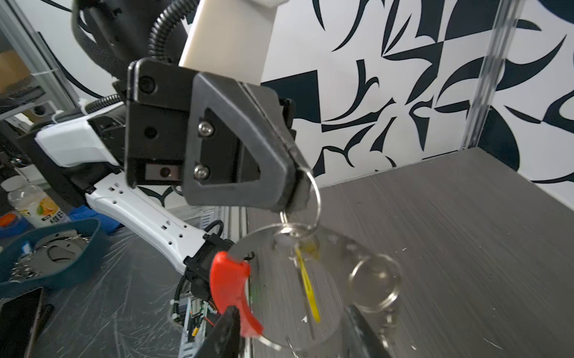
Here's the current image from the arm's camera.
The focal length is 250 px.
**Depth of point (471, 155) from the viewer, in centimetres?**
Somewhere near 70.3 centimetres.

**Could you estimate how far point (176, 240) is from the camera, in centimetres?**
Looks like 40.7 centimetres.

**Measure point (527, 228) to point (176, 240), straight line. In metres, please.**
It's about 0.692 metres.

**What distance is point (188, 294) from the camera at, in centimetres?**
It's about 51.7 centimetres away.

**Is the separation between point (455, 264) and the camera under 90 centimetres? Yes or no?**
yes

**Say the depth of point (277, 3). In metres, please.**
0.127 metres or so.

